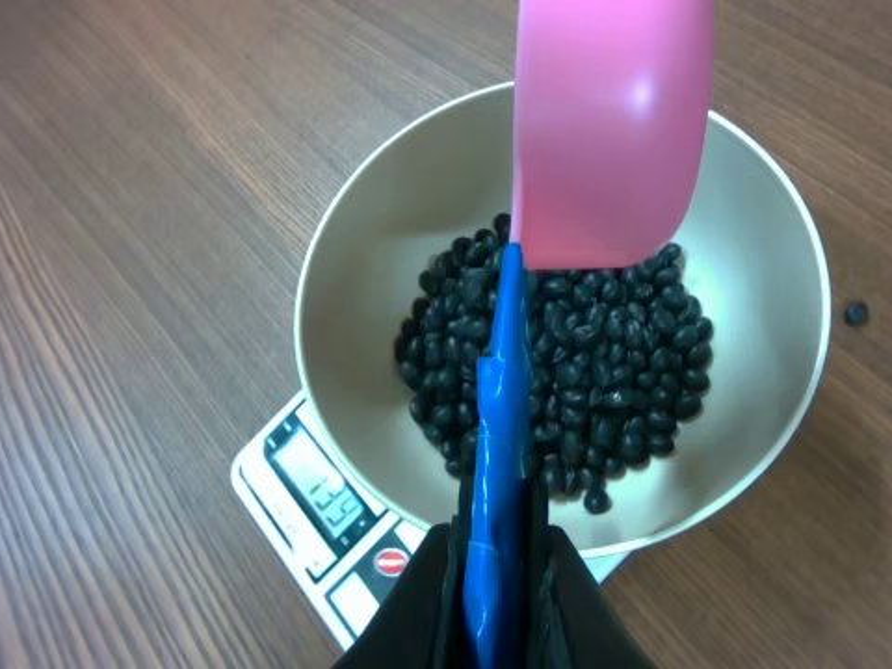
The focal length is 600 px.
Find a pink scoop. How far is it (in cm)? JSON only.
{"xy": [614, 54], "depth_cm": 11.2}
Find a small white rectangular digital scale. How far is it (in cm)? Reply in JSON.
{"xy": [342, 539], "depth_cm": 25.6}
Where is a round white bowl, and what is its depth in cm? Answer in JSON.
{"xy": [424, 194], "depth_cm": 24.4}
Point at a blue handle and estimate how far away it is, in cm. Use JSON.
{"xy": [502, 370], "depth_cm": 9.4}
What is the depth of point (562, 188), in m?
0.124
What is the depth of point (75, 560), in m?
0.294
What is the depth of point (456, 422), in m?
0.233
